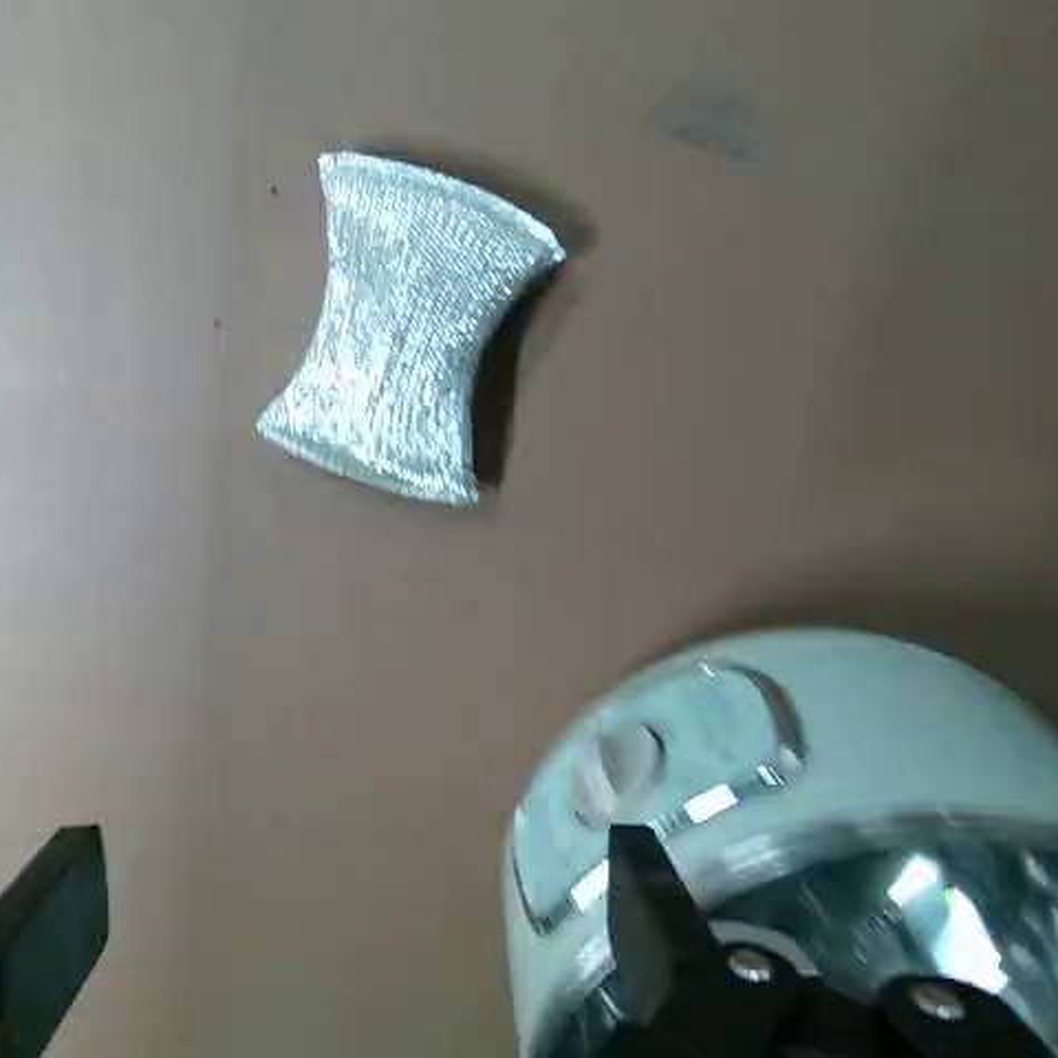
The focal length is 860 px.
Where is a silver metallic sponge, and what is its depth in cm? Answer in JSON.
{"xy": [408, 333], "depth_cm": 33.1}
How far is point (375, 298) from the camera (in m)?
0.331
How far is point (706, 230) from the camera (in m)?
0.319
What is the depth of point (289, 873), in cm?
43.9
